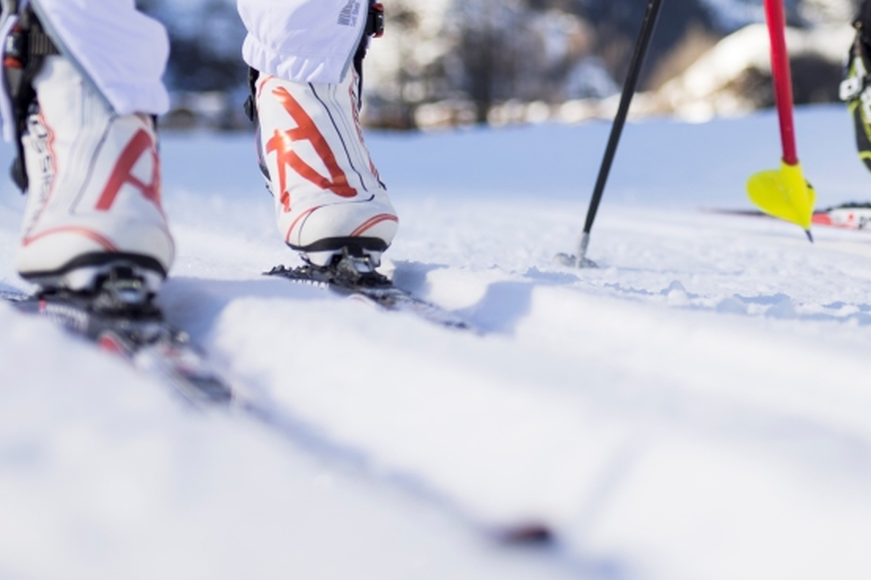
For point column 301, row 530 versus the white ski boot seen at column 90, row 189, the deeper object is the white ski boot seen at column 90, row 189.
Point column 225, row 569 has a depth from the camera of 0.551 metres.
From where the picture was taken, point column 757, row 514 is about 0.588 metres away.
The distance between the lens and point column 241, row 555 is 0.559 metres.
